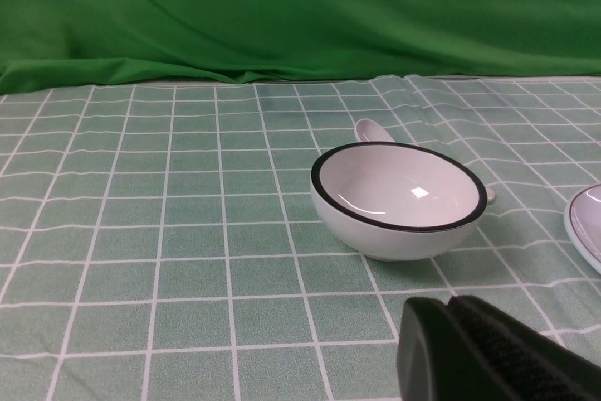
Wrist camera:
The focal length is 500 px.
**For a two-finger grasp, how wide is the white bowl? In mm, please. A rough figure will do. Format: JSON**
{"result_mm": 103}

